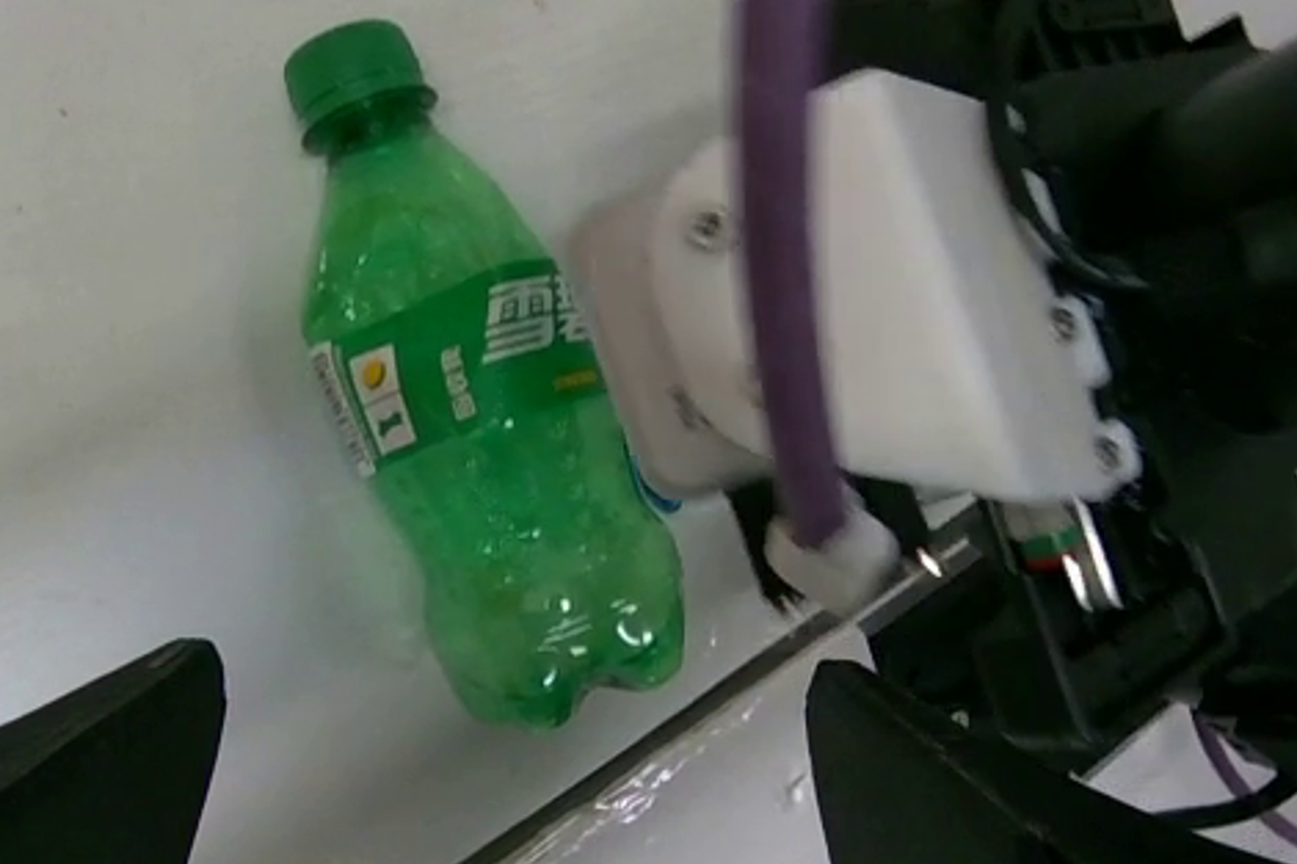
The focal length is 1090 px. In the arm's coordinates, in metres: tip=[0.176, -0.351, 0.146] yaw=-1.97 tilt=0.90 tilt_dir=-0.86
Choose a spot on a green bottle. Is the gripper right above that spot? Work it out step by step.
Green bottle: pixel (456, 371)
Where the gripper would land: (264, 568)
Gap right in the picture ≈ 0.026 m
Gap up in the picture ≈ 0.046 m
Picture right, in the arm's axes = (cos(yaw), sin(yaw)) = (cos(-1.97), sin(-1.97)) = (-0.389, -0.921)
Picture up, in the arm's axes = (-sin(yaw), cos(yaw)) = (0.921, -0.389)
Move = gap right * picture right + gap up * picture up = 0.026 * (-0.389, -0.921) + 0.046 * (0.921, -0.389) = (0.032, -0.042) m
Target = tip + move = (0.176, -0.351) + (0.032, -0.042) = (0.208, -0.393) m
Distance to move = sqrt(0.032^2 + (-0.042)^2) = 0.053 m
Lined up (within 0.02 m)? 0.053 >= 0.02, so no
